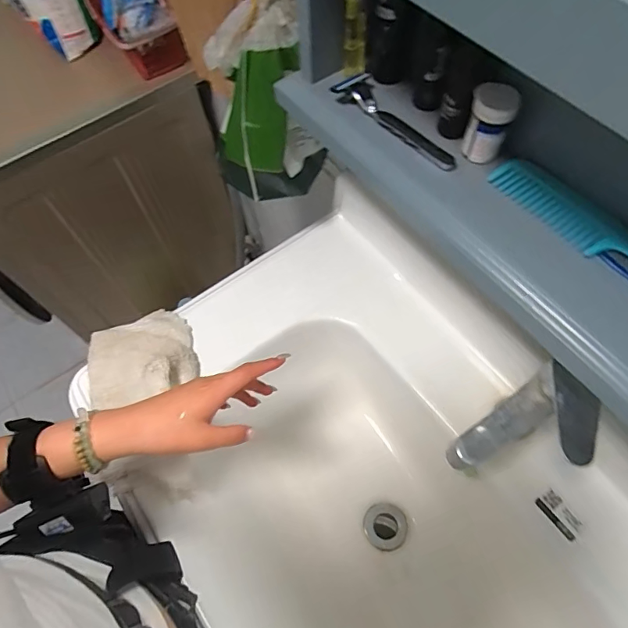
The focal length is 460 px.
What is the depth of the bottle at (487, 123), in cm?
37.3
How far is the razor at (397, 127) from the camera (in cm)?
40.8
